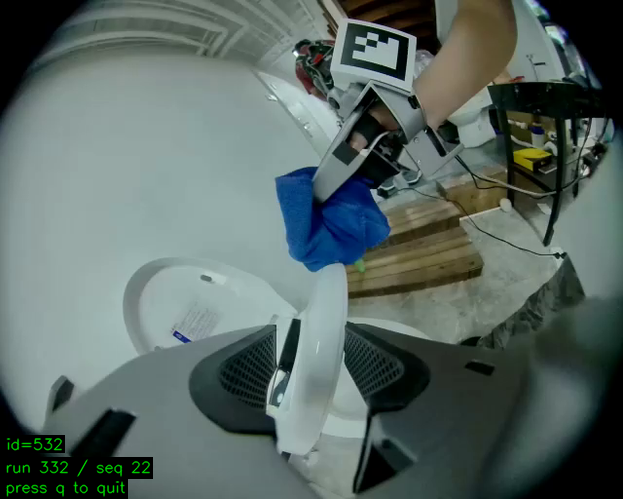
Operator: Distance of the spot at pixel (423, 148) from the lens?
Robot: 10.6 cm
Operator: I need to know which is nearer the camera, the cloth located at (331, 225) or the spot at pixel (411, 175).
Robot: the cloth located at (331, 225)
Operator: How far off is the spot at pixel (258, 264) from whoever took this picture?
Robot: 70.4 cm
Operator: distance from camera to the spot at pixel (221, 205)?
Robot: 62.8 cm
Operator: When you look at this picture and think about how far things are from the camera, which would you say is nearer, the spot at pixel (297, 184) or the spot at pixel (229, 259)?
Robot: the spot at pixel (297, 184)
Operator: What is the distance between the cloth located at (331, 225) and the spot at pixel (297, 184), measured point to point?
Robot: 6.2 cm
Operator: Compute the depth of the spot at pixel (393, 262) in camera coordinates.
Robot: 92.9 cm
